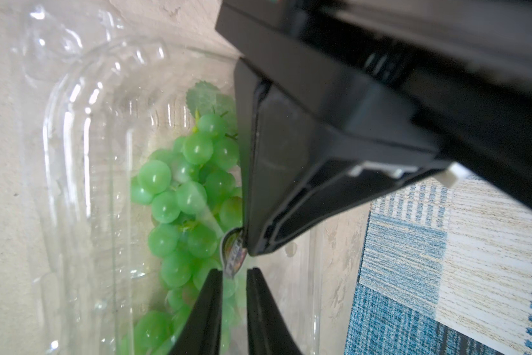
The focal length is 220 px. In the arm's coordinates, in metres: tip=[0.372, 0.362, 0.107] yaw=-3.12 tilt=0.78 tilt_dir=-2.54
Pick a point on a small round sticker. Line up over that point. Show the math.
Small round sticker: at (234, 253)
Where the gripper would land: (177, 237)
Gap right in the image ≈ 0.005 m
Gap up in the image ≈ 0.009 m (as if seen from straight overhead; perspective puts the point's pixel below the landing spot)
Image right, in the arm's axes = (cos(yaw), sin(yaw)) = (cos(-3.12), sin(-3.12)) = (-1.000, -0.022)
Image up, in the arm's axes = (-sin(yaw), cos(yaw)) = (0.022, -1.000)
Move = gap right × image right + gap up × image up = 0.005 × (-1.000, -0.022) + 0.009 × (0.022, -1.000) = (-0.005, -0.009) m
Target = tip + move = (0.372, 0.362) + (-0.005, -0.009) = (0.367, 0.353) m
Distance to move = √((-0.005)² + (-0.009)²) = 0.010 m
Lined up before the move (within 0.02 m)? 0.010 < 0.02, so yes
